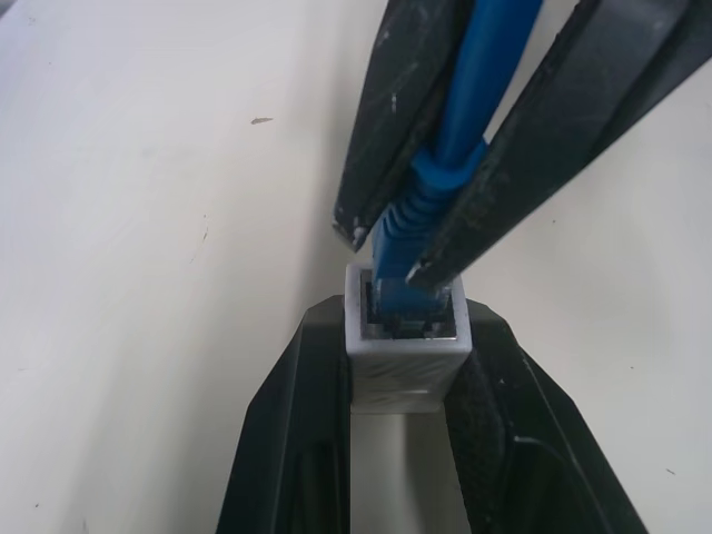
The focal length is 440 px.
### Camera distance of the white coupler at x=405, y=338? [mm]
70

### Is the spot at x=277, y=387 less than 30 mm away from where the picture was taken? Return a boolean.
False

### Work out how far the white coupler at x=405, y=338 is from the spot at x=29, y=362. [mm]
95

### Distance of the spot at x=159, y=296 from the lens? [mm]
115

